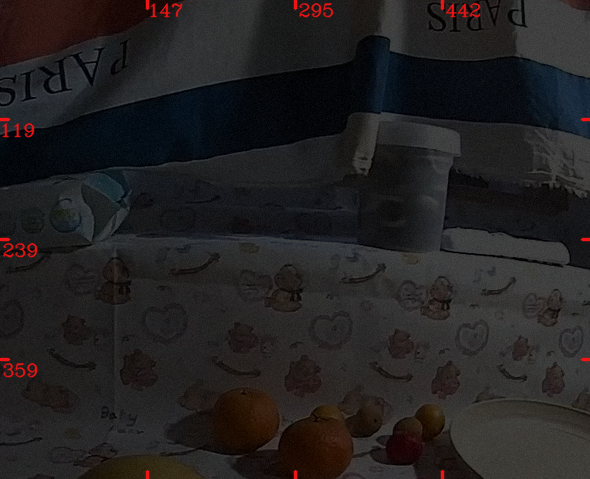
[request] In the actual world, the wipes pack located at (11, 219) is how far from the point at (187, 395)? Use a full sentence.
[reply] As the crow flies, the wipes pack located at (11, 219) to the point at (187, 395) is 19.9cm.
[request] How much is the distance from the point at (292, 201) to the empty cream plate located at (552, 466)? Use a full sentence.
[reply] The point at (292, 201) and the empty cream plate located at (552, 466) sit about 36.4cm from each other.
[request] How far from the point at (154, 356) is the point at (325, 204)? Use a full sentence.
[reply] The real-world distance between the point at (325, 204) and the point at (154, 356) is approximately 26.4cm.
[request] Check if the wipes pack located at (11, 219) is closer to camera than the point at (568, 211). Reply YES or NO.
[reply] YES
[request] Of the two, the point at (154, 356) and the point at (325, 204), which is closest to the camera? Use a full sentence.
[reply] Of the point at (154, 356) and the point at (325, 204), the lower depth value goes to the point at (154, 356).
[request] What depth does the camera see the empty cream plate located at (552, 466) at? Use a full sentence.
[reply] Measured from the camera, the empty cream plate located at (552, 466) is 31.0cm away.
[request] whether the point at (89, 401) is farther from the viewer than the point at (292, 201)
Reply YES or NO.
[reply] NO
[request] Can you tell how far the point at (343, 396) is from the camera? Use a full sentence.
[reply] In this image, the depth of the point at (343, 396) is roughly 38.7cm.
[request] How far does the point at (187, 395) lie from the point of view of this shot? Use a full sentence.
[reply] The distance between the lens and the point at (187, 395) is 36.2cm.
